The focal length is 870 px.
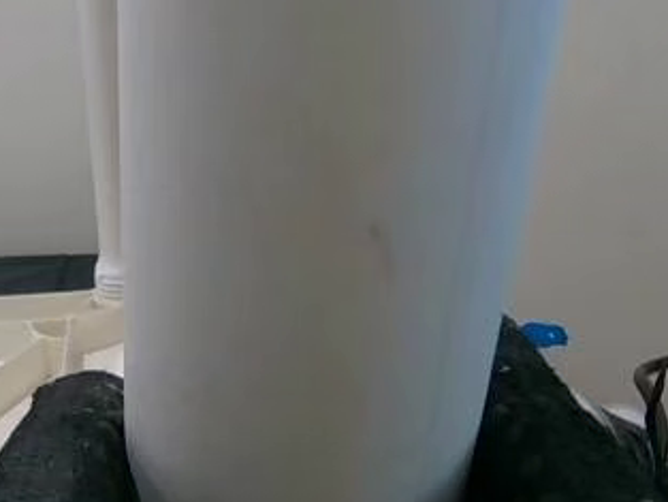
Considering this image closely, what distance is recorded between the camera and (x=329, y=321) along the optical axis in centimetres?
6.2

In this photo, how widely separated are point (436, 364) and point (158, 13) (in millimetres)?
32

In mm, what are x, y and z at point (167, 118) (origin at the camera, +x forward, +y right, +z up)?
(62, -12, 9)

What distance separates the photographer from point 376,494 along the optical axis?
2.70 inches

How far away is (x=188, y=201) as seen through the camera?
62 millimetres

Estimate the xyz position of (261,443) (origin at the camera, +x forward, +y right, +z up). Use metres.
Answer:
(0.065, -0.006, -0.015)

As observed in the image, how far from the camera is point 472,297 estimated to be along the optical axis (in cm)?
6.7

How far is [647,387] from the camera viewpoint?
40.3 cm

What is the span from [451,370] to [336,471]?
1.2 cm

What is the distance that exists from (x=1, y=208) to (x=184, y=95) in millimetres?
828

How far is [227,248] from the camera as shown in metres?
0.062

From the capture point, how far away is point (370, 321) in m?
0.063

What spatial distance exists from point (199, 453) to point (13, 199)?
0.818m

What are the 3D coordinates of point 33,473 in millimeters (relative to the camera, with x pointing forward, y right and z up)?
(67, -25, -18)

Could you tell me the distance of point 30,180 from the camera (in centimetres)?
82.1

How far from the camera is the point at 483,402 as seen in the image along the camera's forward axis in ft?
0.258
